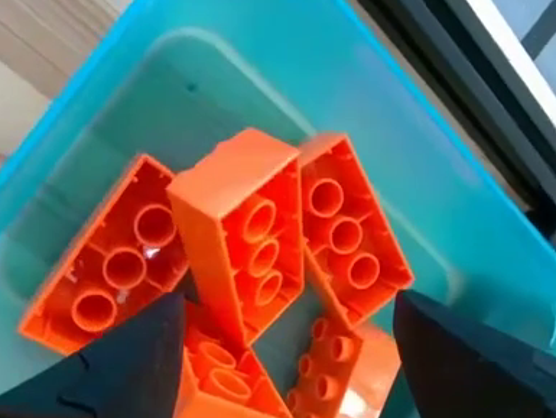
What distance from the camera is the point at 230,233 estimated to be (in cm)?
12.9

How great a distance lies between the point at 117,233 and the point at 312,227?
0.066 meters

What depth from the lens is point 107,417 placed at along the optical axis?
0.203ft

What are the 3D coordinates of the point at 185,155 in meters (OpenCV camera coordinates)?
(-0.033, -0.019, 0.166)

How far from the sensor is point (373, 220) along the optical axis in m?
0.168

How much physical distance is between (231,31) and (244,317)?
9.6 centimetres

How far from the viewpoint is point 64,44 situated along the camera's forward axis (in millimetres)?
145

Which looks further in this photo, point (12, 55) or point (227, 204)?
point (12, 55)

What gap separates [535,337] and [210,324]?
128mm

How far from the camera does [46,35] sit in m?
0.143

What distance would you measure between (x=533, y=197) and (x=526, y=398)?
17.9 centimetres

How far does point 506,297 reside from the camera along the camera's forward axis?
7.90 inches

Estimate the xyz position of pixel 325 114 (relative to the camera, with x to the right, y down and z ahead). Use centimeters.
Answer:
(1.7, -3.5, 17.8)

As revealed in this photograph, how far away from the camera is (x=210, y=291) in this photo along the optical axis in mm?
145

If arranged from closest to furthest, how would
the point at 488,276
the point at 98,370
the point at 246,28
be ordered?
the point at 98,370 < the point at 246,28 < the point at 488,276

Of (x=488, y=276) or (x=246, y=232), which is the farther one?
(x=488, y=276)

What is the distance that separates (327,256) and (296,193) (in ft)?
0.159

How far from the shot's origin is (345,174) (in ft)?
0.539

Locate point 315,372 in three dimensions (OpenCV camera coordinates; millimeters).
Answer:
(15, 67, 190)

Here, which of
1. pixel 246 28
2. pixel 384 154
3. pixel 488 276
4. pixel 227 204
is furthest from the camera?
pixel 488 276

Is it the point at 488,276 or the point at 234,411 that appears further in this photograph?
the point at 488,276

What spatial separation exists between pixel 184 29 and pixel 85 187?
62 millimetres

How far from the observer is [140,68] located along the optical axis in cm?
15.4
